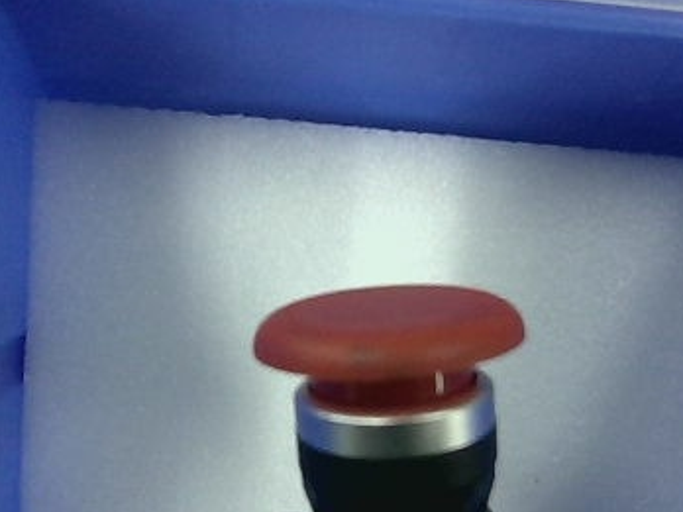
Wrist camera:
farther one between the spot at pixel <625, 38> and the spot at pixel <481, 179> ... The spot at pixel <481, 179>.
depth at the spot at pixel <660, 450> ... 21.6 cm.
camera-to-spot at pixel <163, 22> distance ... 17.6 cm.
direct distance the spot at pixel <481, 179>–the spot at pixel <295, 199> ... 4.3 cm.
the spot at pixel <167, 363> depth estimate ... 20.9 cm.
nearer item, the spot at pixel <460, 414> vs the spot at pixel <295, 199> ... The spot at pixel <460, 414>.
